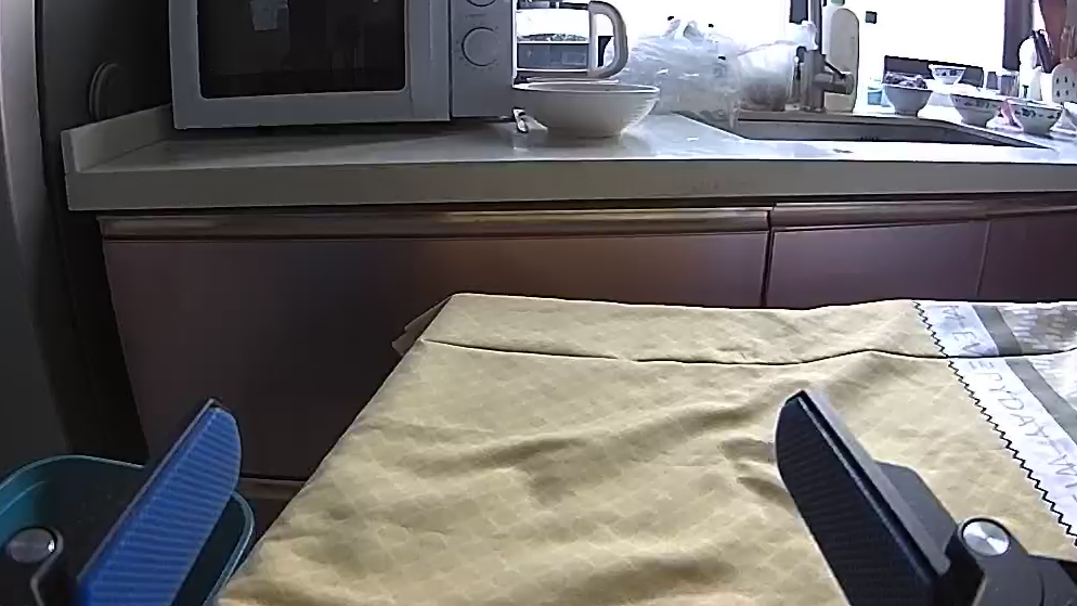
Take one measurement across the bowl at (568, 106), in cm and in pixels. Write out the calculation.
Real size ~ 15.5 cm
Edges: (521, 108), (650, 108)
Apparent size = 650 - 521 = 129 px
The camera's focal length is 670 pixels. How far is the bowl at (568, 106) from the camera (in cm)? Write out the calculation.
Depth = focal length * real size / apparent size = 670 * 15.5 / 129 = 80.5 cm
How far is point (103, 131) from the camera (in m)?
0.646
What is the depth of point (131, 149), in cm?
71.3
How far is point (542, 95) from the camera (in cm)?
78.0
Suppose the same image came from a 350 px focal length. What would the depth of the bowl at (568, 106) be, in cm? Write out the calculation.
Depth = focal length * real size / apparent size = 350 * 15.5 / 129 = 42.1 cm
